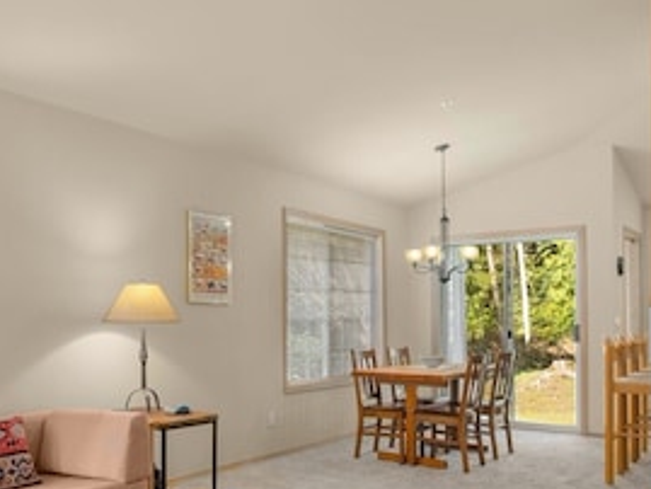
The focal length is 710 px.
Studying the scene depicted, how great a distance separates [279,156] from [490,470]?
2907 mm

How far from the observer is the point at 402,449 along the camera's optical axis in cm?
560

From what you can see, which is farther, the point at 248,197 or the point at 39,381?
the point at 248,197

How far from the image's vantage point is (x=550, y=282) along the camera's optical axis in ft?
24.8

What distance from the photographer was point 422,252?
6133 millimetres

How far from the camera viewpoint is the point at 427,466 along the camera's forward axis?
536 centimetres

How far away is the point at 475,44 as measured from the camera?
15.6 feet

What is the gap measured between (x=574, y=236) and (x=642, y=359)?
5.38 feet

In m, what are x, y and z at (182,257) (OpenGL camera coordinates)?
(-1.02, -0.10, -4.94)

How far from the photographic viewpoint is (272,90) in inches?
183

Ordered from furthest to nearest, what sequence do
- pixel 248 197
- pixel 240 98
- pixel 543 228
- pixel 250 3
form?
pixel 543 228 > pixel 248 197 > pixel 240 98 > pixel 250 3

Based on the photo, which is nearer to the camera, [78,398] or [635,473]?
[78,398]

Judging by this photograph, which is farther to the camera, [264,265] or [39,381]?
[264,265]

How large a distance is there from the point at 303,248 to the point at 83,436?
3.34 metres

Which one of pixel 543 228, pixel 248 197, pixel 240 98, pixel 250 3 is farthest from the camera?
pixel 543 228

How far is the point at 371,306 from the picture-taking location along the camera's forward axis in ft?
24.5

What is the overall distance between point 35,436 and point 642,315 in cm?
673

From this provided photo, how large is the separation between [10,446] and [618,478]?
410 centimetres

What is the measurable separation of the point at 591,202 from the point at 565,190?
0.29 metres

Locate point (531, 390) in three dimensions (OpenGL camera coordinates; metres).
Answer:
(2.12, -1.56, -7.60)

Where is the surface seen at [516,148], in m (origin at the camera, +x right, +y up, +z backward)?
(1.76, 0.86, -7.06)

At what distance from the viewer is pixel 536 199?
298 inches

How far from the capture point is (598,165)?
7275 millimetres
